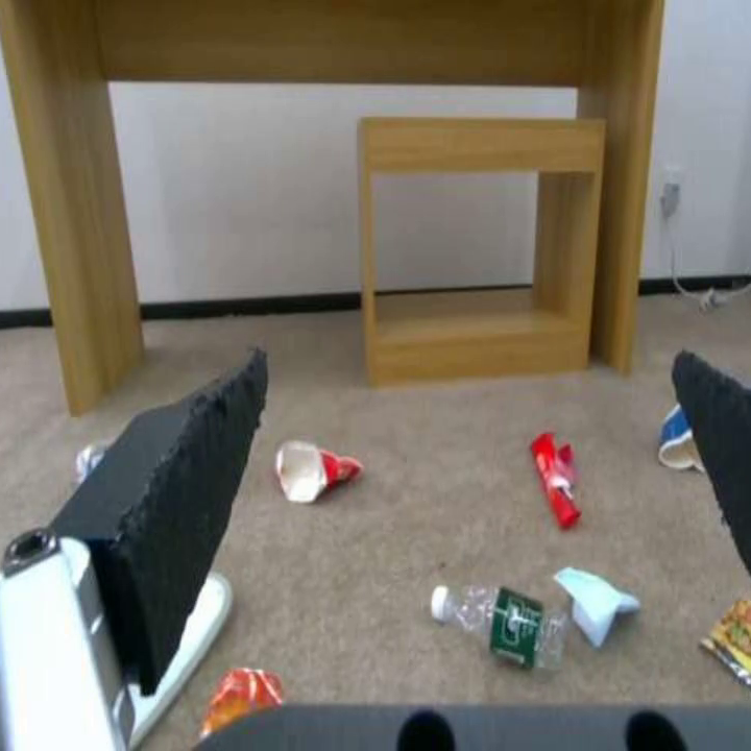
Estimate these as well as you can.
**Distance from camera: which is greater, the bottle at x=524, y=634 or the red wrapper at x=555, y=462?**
The red wrapper, I'd say.

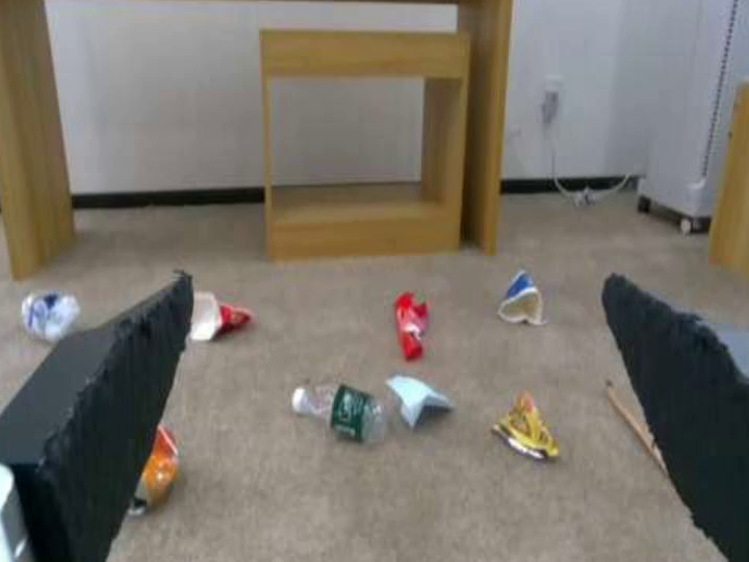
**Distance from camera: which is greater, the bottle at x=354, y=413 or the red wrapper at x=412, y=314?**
The red wrapper, I'd say.

